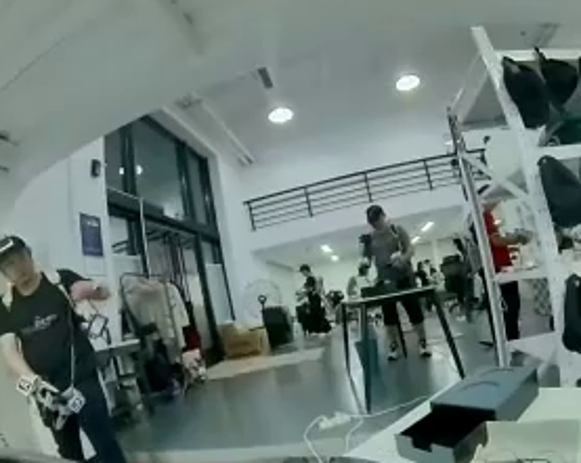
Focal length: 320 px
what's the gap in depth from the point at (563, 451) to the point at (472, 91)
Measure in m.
Roughly 1.03 m.
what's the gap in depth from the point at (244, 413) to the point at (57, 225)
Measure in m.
Roughly 0.56 m.
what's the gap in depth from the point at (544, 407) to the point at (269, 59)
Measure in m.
Roughly 1.60 m.
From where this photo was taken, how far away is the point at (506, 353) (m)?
Roughly 1.31 m.
